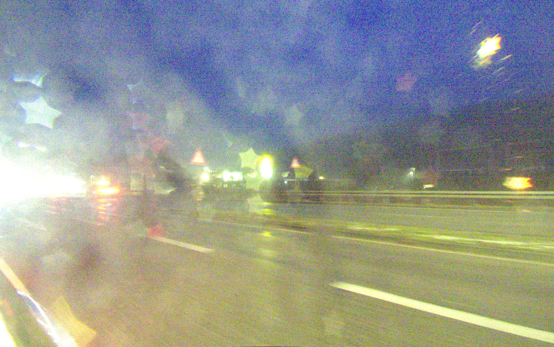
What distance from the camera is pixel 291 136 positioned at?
1962 cm

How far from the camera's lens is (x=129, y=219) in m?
11.5

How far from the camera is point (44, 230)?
8737mm

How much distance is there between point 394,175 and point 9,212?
24.2 m

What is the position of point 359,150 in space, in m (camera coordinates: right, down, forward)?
(10.07, -2.46, 33.22)

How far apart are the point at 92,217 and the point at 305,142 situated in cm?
1292

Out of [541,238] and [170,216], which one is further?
[170,216]

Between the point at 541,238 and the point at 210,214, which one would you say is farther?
the point at 210,214

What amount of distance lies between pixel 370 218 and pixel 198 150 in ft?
26.4

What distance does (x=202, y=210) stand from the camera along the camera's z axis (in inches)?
502

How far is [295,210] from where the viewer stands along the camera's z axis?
44.9ft

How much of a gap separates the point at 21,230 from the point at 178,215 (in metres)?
5.30

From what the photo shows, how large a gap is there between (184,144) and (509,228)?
12.1 m

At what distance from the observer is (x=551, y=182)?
14.9 metres

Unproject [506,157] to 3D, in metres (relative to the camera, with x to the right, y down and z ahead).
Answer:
(42.53, -2.60, 52.36)

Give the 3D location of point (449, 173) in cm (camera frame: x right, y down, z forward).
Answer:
(1157, 5, 1889)

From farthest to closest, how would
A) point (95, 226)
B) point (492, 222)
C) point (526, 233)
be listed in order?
point (95, 226) → point (492, 222) → point (526, 233)

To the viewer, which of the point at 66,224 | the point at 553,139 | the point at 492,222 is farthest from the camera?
the point at 553,139

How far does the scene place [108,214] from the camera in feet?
44.3

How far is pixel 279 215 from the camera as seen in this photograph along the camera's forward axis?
10.6 meters

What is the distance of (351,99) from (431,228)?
8.02 m

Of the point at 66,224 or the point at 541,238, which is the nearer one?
the point at 541,238

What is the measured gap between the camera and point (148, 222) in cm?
1047
